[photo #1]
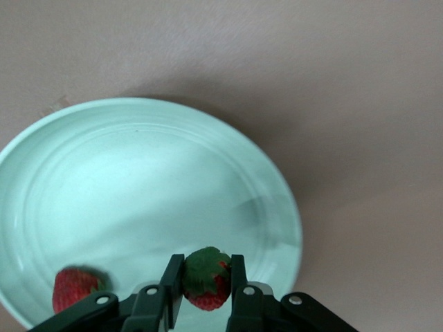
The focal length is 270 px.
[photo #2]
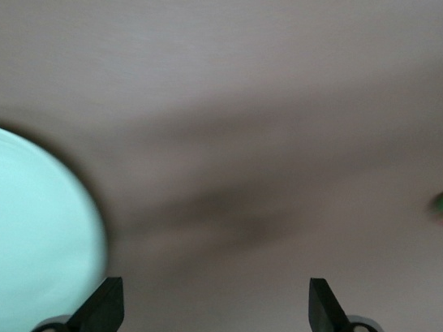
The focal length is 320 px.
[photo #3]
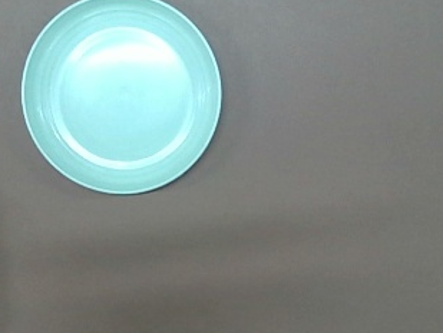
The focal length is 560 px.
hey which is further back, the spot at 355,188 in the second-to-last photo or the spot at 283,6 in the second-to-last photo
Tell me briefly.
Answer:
Farther: the spot at 355,188 in the second-to-last photo
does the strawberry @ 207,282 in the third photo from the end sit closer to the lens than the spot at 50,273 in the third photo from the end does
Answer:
Yes.
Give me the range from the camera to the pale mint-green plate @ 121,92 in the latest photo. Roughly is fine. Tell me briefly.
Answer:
Maybe 562 mm.
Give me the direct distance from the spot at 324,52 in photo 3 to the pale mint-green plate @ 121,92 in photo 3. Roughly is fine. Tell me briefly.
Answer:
I get 211 mm.
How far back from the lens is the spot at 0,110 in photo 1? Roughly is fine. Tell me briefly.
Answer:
163 mm or so.
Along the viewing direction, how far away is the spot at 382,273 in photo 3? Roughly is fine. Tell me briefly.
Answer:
The camera is 606 mm from the spot at 382,273 in photo 3.
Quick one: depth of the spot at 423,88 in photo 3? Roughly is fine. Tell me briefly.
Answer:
The spot at 423,88 in photo 3 sits about 587 mm away.
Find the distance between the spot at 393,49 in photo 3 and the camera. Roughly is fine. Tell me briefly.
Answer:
I'd say 581 mm.
